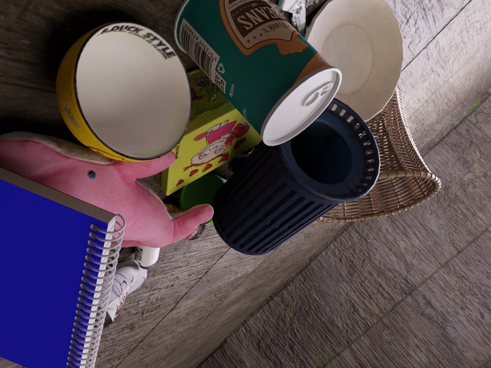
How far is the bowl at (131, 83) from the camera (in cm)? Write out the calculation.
Endpoints: (125, 22), (125, 161)
True size ≈ 12.3 cm
Size in the image = 161 - 22 = 139 px
Focal length ≈ 470 px
Distance = focal length * true size / size in the image = 470 * 12.3 / 139 = 41.6 cm
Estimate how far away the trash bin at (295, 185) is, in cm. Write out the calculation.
Endpoints: (215, 228), (372, 132)
True size ≈ 24.9 cm
Size in the image = sqrt((372 - 215)^2 + (228 - 132)^2) = 184 px
Distance = focal length * true size / size in the image = 470 * 24.9 / 184 = 63.6 cm
